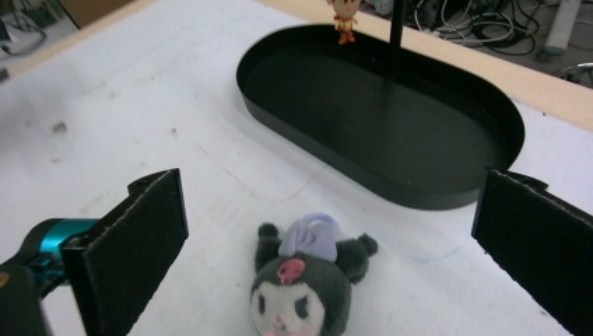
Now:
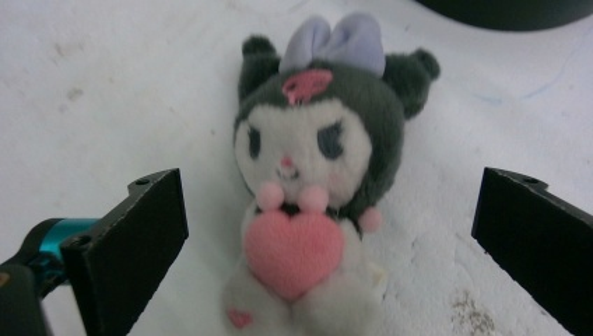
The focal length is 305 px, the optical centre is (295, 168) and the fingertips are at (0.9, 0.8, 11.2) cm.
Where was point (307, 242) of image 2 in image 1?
out of view
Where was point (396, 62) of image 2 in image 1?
[346, 247]
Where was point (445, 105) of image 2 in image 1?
[390, 264]
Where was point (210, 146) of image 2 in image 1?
[236, 295]
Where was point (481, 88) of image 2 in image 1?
[414, 252]
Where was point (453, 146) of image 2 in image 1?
[396, 295]
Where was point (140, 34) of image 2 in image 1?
[195, 215]
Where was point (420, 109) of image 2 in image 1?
[362, 277]
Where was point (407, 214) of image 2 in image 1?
out of view
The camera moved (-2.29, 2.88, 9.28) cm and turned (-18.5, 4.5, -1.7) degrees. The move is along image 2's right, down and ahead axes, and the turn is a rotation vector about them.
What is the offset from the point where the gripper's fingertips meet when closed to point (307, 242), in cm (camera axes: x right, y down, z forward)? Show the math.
Match in image 1: out of view, so can't triangulate
Depth by eye ≈ 8.7 cm
Right of the camera = (x − centre x) × depth ÷ focal length = (307 − 295) × 8.7 ÷ 305 = 0.3 cm
Down from the camera = (y − centre y) × depth ÷ focal length = (242 − 168) × 8.7 ÷ 305 = 2.1 cm
Offset = (right, down, depth) − fingertips = (0.3, 2.1, 8.7) − (0.9, 0.8, 11.2) = (-0.6, 1.3, -2.5) cm
If I closed now, would that point be between the fingertips? maybe
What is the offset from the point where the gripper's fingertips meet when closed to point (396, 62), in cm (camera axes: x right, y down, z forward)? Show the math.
Match in image 1: (346, 247)
Lens distortion: small
With the camera's turn undone = (346, 247) rotated by (18.5, -4.5, 1.7) degrees = (319, 148)
Shift in y = 148 − 62 = 86 px
Pixels from centre = 148 − 168 = -20 px
Depth = (focal length × move down − pixels from centre × move ahead) ÷ shift = (305 × 2.88 − (-20) × 9.28) ÷ 86 = (878.4 − (-185.6)) ÷ 86 = 1064 ÷ 86 = 12.4 cm
Right of the camera = (x − centre x) × depth ÷ focal length = (396 − 295) × 12.4 ÷ 305 = 4.1 cm
Down from the camera = (y − centre y) × depth ÷ focal length = (62 − 168) × 12.4 ÷ 305 = -4.3 cm
Offset = (right, down, depth) − fingertips = (4.1, -4.3, 12.4) − (0.9, 0.8, 11.2) = (3.2, -5.1, 1.2) cm
If I closed now, would that point be between the fingertips? no
